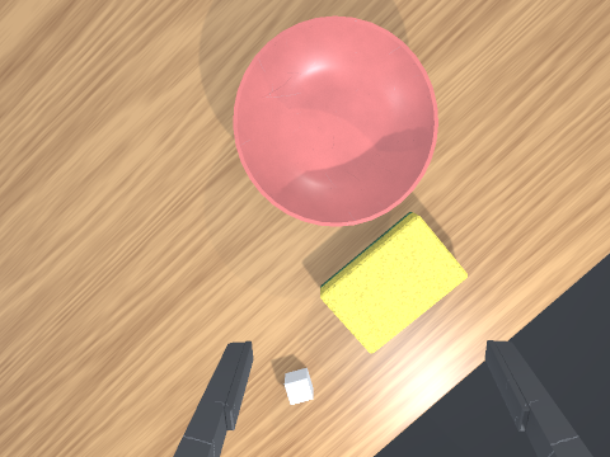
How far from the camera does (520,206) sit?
1.221 ft

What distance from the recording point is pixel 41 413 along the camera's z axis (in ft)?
1.348

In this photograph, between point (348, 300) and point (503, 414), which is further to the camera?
point (503, 414)

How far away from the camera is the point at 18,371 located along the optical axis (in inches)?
15.93

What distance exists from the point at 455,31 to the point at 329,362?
303 millimetres

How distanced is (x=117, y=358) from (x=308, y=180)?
9.17 inches

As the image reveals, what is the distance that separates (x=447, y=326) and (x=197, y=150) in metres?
0.268

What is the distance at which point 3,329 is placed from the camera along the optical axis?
0.398 meters

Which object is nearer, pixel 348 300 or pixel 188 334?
pixel 348 300

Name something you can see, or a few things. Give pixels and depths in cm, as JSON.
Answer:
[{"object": "bowl", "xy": [336, 121], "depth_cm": 35.9}, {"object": "sponge", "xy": [392, 282], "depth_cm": 35.7}, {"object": "block", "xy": [299, 386], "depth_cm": 38.1}]

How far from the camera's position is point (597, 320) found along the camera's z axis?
1.335m

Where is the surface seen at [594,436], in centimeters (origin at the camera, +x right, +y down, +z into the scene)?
(95.7, 68.8, 140.0)

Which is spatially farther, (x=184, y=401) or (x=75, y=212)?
(x=184, y=401)

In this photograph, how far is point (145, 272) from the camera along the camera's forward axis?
1.271 ft

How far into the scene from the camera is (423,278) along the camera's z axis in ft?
1.167

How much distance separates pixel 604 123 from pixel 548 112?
50 millimetres

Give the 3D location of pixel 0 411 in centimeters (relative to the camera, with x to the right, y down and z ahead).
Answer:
(-27.3, 16.5, 41.1)

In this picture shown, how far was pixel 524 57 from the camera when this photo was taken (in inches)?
13.85
